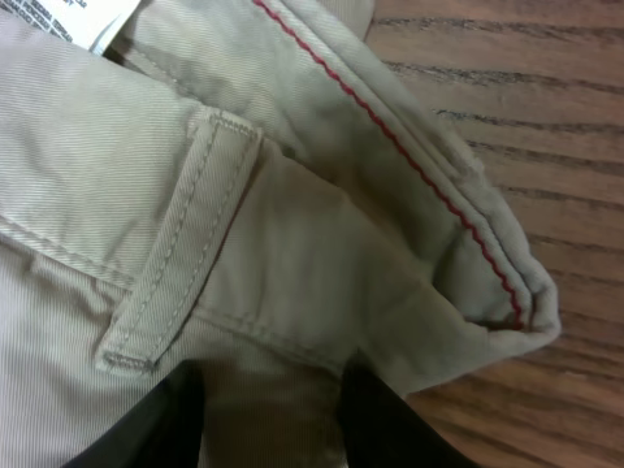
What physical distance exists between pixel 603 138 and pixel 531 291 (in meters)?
0.040

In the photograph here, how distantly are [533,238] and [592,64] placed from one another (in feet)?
0.137

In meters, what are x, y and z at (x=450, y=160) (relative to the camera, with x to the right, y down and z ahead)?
(0.031, -0.017, 0.098)

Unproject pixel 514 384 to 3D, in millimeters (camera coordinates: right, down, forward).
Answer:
(50, 37, 110)

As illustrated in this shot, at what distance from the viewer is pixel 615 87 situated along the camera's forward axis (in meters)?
0.103

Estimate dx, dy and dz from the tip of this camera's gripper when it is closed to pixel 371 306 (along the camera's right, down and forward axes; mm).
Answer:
(23, -18, 2)

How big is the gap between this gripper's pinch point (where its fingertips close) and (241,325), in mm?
15

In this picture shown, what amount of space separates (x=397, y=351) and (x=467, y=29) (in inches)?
3.04

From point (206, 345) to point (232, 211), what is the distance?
0.105 ft

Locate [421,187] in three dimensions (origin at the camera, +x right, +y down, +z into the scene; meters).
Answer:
(0.025, -0.010, 0.098)

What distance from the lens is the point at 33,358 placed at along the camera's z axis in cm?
9.6

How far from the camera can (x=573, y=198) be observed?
0.346ft

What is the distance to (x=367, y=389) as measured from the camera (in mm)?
79

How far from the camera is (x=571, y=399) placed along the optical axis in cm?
11.0

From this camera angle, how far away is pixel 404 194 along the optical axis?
0.099 m

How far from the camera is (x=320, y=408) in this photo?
100mm

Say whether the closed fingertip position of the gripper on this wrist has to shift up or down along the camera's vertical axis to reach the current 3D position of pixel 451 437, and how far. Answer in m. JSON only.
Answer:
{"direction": "down", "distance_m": 0.018}

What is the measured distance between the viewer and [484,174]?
0.327 feet

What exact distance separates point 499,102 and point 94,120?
0.316ft

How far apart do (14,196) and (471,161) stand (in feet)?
0.352

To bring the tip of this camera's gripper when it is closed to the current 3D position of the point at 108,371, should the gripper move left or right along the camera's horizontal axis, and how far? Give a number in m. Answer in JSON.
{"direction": "left", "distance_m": 0.039}

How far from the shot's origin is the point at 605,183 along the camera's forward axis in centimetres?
10.5
